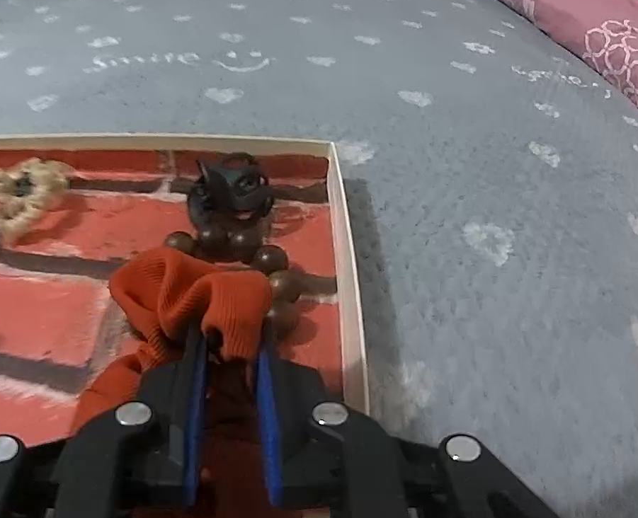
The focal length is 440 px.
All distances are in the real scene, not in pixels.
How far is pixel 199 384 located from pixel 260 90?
1.305ft

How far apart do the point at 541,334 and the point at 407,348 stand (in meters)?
0.088

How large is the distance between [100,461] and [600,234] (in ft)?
1.202

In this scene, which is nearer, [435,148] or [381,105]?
[435,148]

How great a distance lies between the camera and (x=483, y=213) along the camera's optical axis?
30.9cm

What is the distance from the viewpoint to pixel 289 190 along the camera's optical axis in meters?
0.306

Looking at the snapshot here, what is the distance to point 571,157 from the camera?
0.389 m

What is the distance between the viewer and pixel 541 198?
13.02 inches

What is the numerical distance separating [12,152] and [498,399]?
0.376 m

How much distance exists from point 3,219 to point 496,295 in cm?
31.8

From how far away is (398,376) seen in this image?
213mm

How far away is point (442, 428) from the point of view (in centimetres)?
19.3

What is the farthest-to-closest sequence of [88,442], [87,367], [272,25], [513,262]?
1. [272,25]
2. [513,262]
3. [87,367]
4. [88,442]

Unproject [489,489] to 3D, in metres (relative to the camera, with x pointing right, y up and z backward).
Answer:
(0.030, -0.038, -0.061)

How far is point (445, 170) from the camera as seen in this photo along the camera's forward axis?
34.5 centimetres

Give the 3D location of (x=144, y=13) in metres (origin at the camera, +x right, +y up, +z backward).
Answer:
(-0.305, 0.450, -0.661)

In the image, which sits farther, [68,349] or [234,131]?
[234,131]

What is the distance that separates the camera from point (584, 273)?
0.894 ft

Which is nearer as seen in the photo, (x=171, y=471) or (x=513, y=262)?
(x=171, y=471)

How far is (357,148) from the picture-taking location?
35.8cm

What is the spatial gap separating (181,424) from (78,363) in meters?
0.151

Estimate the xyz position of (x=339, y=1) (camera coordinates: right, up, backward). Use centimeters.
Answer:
(6.3, 51.9, -78.5)

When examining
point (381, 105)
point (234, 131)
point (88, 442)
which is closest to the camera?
point (88, 442)
